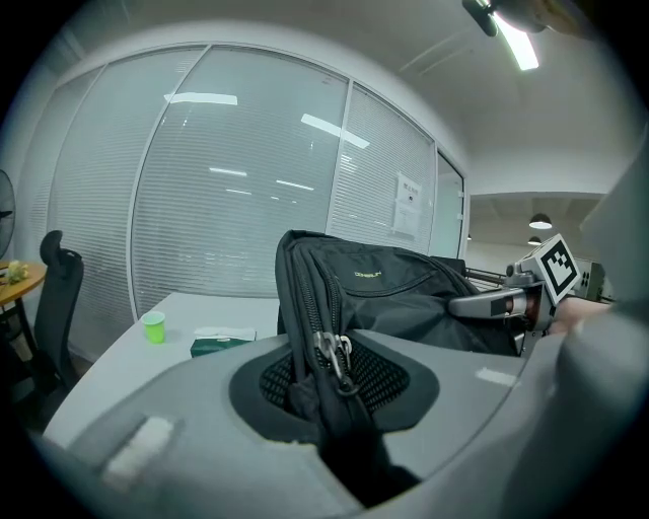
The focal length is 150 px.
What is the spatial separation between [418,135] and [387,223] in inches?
41.47

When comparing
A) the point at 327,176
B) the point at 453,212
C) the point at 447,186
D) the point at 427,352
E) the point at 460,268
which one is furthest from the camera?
the point at 453,212

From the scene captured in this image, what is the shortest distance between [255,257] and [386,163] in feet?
3.657

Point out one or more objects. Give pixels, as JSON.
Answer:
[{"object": "zipper pulls", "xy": [333, 355]}]

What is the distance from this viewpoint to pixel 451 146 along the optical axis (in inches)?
54.30

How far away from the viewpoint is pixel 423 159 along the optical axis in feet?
3.860

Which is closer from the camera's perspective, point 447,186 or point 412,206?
point 412,206

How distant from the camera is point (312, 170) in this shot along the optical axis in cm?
79.1

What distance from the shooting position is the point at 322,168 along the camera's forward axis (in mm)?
812

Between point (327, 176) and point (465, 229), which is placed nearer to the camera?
point (327, 176)

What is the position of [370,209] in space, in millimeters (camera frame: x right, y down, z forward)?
(302, -329, 990)

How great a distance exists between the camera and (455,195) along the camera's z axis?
165.8cm

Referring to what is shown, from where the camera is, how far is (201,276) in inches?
25.08

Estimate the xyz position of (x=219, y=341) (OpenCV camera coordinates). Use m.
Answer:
(-0.250, 0.197, 0.290)

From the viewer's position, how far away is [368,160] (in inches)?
36.64

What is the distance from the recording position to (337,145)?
0.822 metres

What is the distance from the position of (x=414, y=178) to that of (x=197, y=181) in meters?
1.542

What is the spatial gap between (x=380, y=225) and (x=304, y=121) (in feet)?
2.756
